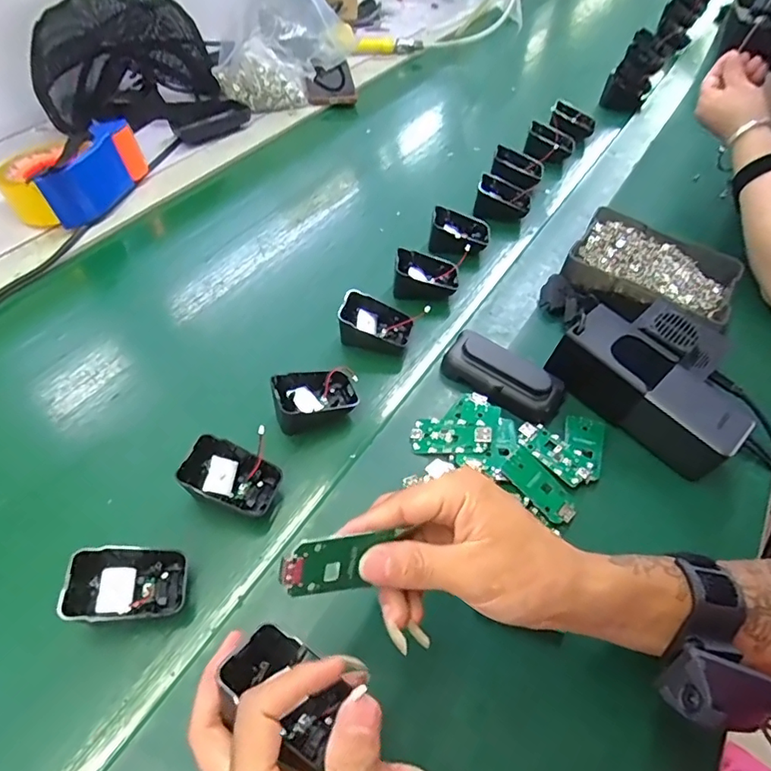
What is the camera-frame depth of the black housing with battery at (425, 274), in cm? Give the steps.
Opposite edges: (394, 276), (457, 276)
Real span across the line of sight ≈ 6.7 cm
Span in the image = 457 − 394 = 63 px
Focal length ≈ 520 px
Distance from the camera = focal length × real span ÷ span in the image = 520 × 6.7 ÷ 63 = 55.3 cm
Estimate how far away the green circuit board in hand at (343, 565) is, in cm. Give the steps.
Opposite edges: (278, 579), (413, 528)
Real span across the line of sight ≈ 7.4 cm
Span in the image = √((413 − 278)² + (579 − 528)²) = 144 px
Distance from the camera = focal length × real span ÷ span in the image = 520 × 7.4 ÷ 144 = 26.7 cm
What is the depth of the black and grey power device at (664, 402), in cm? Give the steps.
Opposite edges: (583, 316), (748, 437)
Real span across the line of sight ≈ 17.3 cm
Span in the image = √((748 − 583)² + (437 − 316)²) = 205 px
Distance from the camera = focal length × real span ÷ span in the image = 520 × 17.3 ÷ 205 = 43.9 cm
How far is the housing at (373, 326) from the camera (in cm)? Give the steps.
Opposite edges: (337, 313), (410, 336)
Real span across the line of sight ≈ 7.2 cm
Span in the image = √((410 − 337)² + (336 − 313)²) = 77 px
Distance from the camera = focal length × real span ÷ span in the image = 520 × 7.2 ÷ 77 = 48.6 cm
